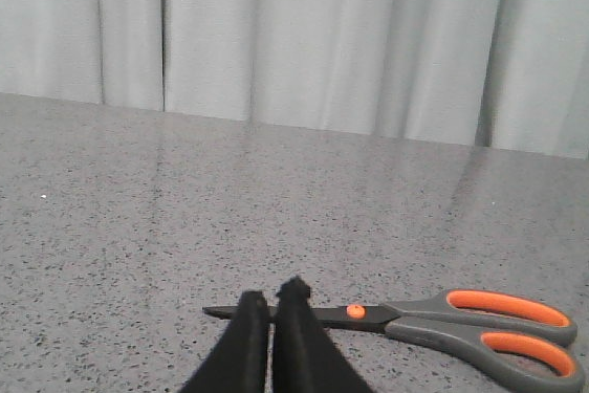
the scissors at <517, 325> forward offset from the jaw tips along the gripper's pointing direction	5.4 inches
the scissors at <517, 325> lateral displacement from the gripper axis	Right: 5.3 inches
